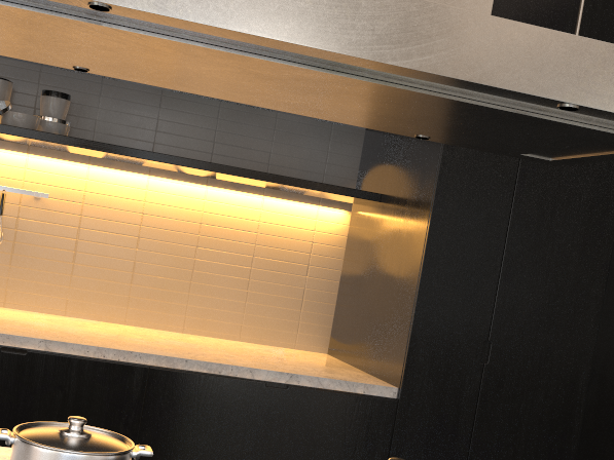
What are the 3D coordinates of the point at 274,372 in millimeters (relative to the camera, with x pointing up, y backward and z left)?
(-600, -3820, 138)

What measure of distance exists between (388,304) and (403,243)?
0.29 metres

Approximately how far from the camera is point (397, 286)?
4.18 meters

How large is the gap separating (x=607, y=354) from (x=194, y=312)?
1989mm

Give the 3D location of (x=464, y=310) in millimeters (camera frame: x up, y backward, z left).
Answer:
(-353, -4033, -679)

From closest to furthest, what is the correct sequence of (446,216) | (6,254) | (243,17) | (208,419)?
(243,17) < (208,419) < (446,216) < (6,254)

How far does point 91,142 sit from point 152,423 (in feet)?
4.43

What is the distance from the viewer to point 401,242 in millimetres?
4228

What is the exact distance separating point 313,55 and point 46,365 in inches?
104

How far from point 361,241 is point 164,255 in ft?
3.34

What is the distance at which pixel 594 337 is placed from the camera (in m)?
4.22

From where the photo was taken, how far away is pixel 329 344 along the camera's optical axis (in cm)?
492

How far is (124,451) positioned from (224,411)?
229 centimetres

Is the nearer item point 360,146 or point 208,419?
point 208,419

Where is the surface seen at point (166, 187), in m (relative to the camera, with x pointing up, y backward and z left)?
(0.22, -4.66, 0.72)

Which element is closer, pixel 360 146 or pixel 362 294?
pixel 362 294

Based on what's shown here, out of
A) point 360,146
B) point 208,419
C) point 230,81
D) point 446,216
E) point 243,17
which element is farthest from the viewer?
point 360,146

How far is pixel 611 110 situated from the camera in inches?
51.1

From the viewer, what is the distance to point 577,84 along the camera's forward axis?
4.21 ft

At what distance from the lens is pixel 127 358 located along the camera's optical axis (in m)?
3.64

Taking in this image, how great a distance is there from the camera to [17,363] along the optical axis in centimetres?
349

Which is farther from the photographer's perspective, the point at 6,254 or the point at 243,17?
the point at 6,254

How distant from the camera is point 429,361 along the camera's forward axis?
3.99 m
